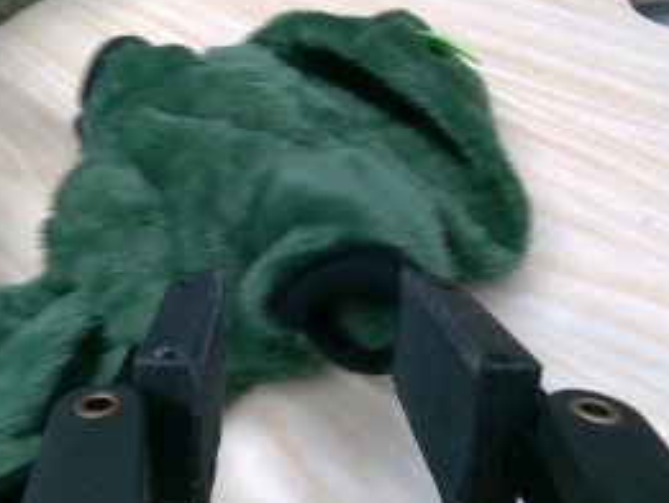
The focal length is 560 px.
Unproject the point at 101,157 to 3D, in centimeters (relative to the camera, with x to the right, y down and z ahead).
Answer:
(-7.6, -3.1, 17.4)

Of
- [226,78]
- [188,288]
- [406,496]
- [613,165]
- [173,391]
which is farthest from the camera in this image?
[613,165]

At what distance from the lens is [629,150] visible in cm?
22.8

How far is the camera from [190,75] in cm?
18.3

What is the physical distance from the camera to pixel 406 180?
172 mm

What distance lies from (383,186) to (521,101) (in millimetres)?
112

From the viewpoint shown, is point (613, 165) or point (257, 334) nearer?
point (257, 334)

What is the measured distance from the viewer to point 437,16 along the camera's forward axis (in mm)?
281

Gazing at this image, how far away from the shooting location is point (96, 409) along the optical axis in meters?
0.065

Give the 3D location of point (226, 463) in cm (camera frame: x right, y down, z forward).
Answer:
(-3.3, 6.5, 16.5)

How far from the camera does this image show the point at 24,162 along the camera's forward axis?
0.785ft

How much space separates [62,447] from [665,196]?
0.219 metres

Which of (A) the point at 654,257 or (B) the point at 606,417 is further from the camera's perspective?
(A) the point at 654,257

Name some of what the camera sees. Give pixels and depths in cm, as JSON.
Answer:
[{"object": "black cuff", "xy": [339, 304], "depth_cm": 14.9}]

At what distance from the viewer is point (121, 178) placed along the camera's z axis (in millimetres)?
167

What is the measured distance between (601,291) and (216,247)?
12.6cm

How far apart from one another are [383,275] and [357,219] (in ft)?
0.076

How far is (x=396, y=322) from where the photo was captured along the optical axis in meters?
0.146
